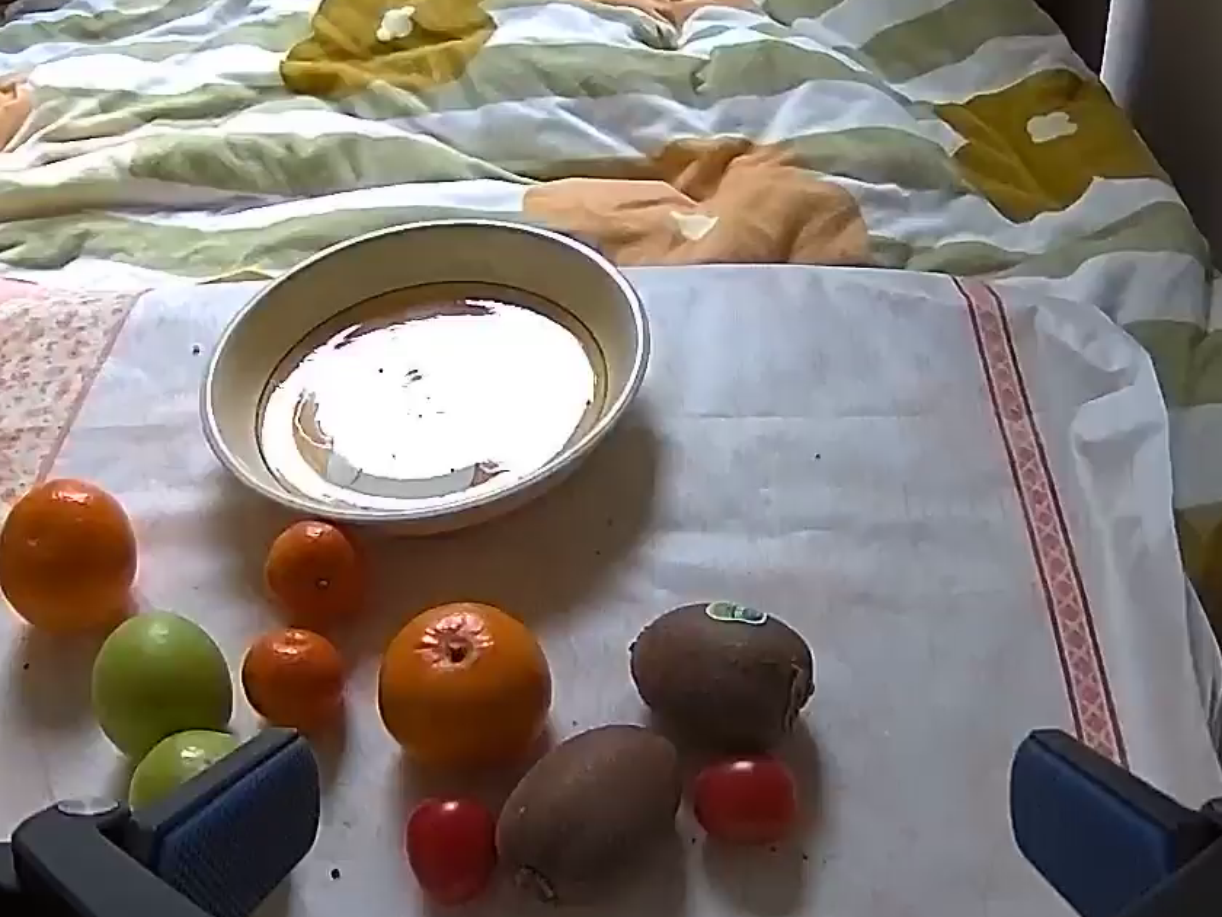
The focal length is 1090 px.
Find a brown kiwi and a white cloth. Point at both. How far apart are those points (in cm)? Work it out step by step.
Brown kiwi: at (716, 668), depth ≈ 35.2 cm
White cloth: at (805, 459), depth ≈ 46.5 cm
Gap in the image plane ≈ 8.4 cm
Depth gap = 46.5 − 35.2 = 11.3 cm
Total distance = √(gap in the image plane² + depth gap²) = √(8.4² + 11.3²) = 14.1 cm
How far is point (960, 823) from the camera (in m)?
0.347
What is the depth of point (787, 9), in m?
1.196
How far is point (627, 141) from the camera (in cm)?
96.0
